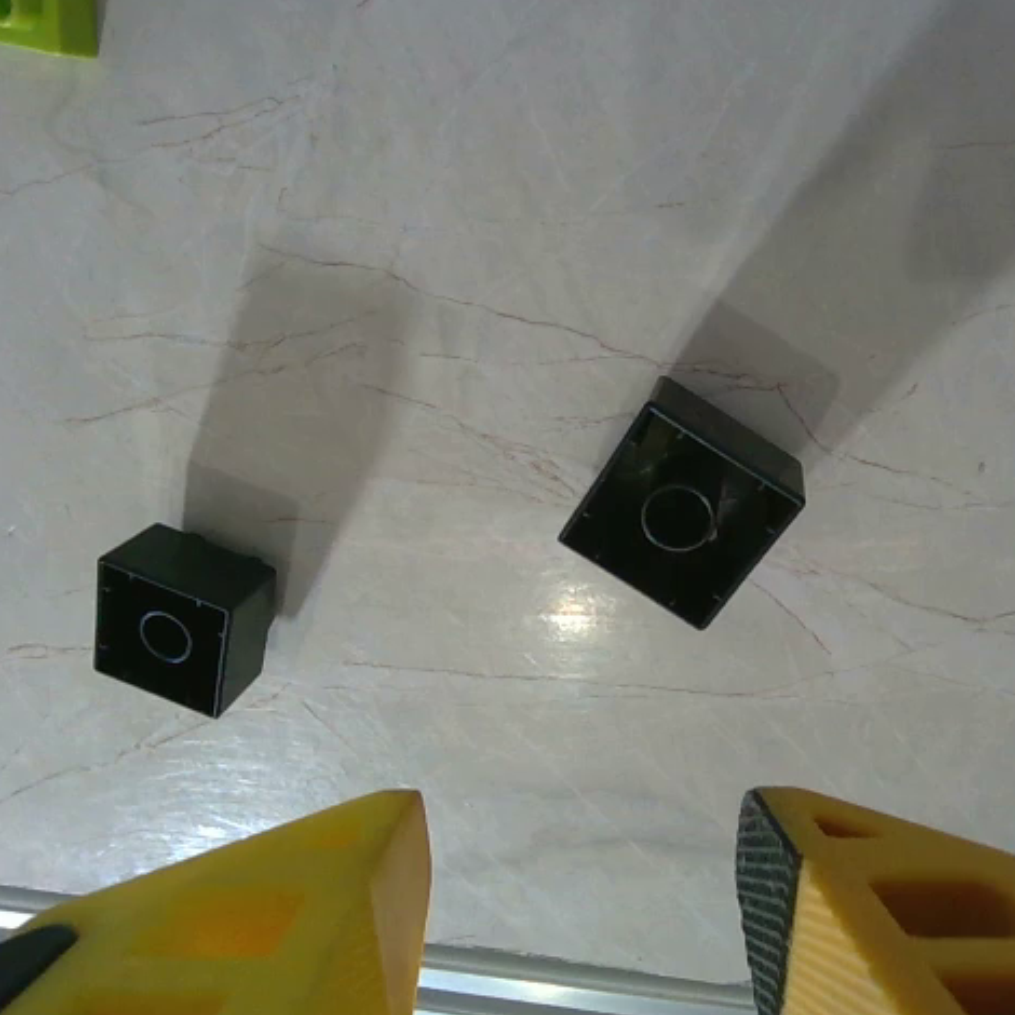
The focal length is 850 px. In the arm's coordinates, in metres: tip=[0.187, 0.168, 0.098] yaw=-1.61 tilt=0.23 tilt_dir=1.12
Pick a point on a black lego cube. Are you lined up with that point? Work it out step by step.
Black lego cube: pixel (683, 510)
Going straight down, the gripper lands at: (657, 579)
Gap right in the picture ≈ 0.003 m
Gap up in the picture ≈ 0.013 m
Picture right, in the arm's axes = (cos(yaw), sin(yaw)) = (cos(-1.61), sin(-1.61)) = (-0.039, -0.999)
Picture up, in the arm's axes = (-sin(yaw), cos(yaw)) = (0.999, -0.039)
Move = gap right × picture right + gap up × picture up = 0.003 × (-0.039, -0.999) + 0.013 × (0.999, -0.039) = (0.013, -0.004) m
New position = tip + move = (0.187, 0.168) + (0.013, -0.004) = (0.200, 0.164) m
Distance to move = √(0.013² + (-0.004)²) = 0.014 m
Lined up (within 0.02 m)? 0.014 < 0.02, so yes
